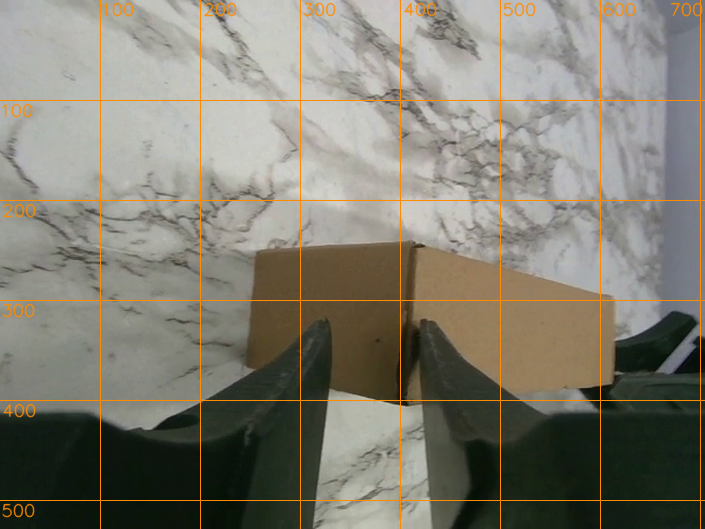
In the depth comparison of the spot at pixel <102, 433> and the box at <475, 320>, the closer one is the spot at pixel <102, 433>.
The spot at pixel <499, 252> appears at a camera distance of 36.1 cm.
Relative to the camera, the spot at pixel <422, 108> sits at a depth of 29.9 cm.
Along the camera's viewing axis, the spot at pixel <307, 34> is 23.7 cm out.
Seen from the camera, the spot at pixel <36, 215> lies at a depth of 16.2 cm.
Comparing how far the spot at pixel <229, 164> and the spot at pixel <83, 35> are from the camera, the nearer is the spot at pixel <83, 35>.
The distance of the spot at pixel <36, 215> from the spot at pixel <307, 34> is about 14.6 cm.
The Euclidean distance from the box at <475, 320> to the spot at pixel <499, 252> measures 20.6 cm.
